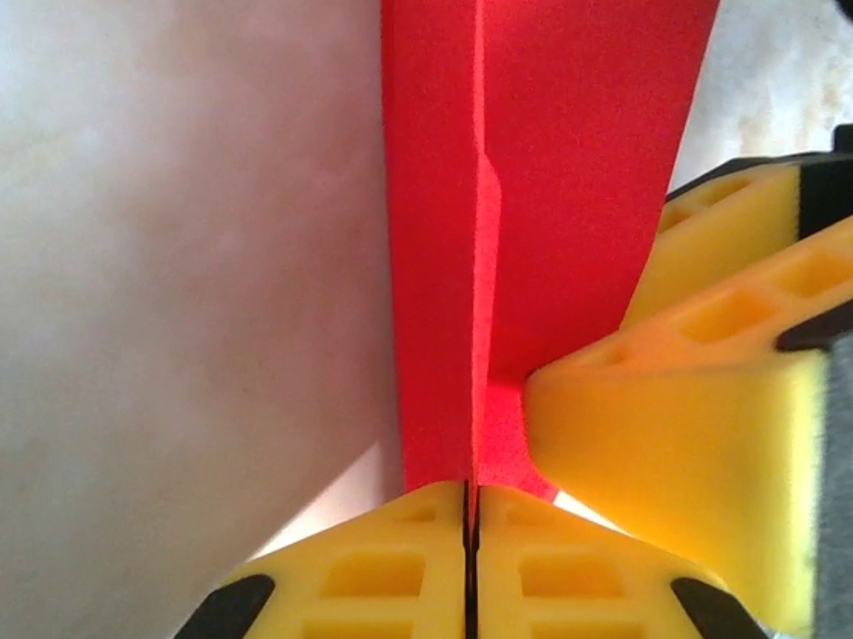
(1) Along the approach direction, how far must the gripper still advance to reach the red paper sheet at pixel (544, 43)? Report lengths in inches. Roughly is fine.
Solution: About 2 in.
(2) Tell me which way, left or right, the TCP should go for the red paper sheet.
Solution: It's right for the red paper sheet.
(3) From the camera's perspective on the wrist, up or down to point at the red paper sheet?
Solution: The answer is up.
